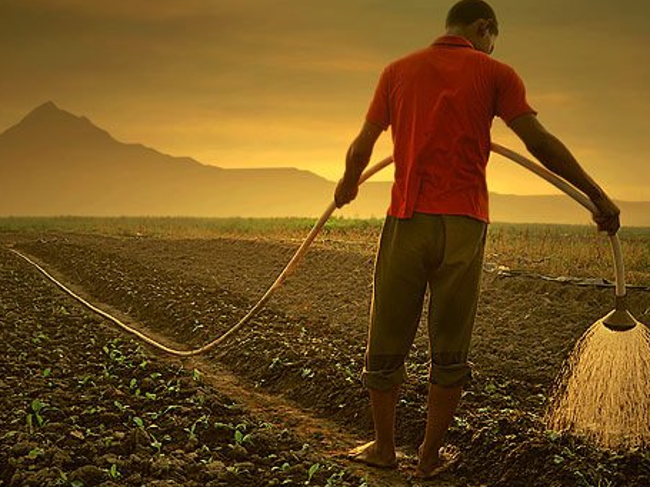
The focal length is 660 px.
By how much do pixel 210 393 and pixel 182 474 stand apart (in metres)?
1.69

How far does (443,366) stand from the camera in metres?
3.75

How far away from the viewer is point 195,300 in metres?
11.0

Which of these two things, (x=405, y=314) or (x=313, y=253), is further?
(x=313, y=253)

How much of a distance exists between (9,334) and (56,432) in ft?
13.5

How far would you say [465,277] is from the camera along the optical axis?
3.67 meters

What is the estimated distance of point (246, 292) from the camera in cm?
1270

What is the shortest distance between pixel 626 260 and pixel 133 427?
41.3 ft

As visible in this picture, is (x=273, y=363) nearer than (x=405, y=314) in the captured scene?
No

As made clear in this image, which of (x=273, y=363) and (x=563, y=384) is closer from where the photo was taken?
(x=563, y=384)

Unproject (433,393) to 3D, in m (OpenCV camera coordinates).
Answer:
(0.63, 0.87, 3.82)

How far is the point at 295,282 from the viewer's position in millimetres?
14242

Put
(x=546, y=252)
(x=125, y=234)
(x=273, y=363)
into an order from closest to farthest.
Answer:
(x=273, y=363) → (x=546, y=252) → (x=125, y=234)

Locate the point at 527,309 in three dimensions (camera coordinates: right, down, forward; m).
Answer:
(3.06, 1.00, 10.00)

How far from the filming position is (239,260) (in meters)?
19.6

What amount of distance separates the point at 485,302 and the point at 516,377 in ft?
14.3

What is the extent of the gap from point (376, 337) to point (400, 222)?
0.70 metres

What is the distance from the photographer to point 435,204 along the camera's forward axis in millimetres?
3618

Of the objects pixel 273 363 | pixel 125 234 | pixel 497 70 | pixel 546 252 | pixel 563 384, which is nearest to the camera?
pixel 497 70

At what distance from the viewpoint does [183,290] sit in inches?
479

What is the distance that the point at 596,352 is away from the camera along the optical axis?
4434 millimetres

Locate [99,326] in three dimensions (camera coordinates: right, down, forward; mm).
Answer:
(-3114, 1144, 8969)

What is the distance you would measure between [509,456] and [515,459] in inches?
2.0
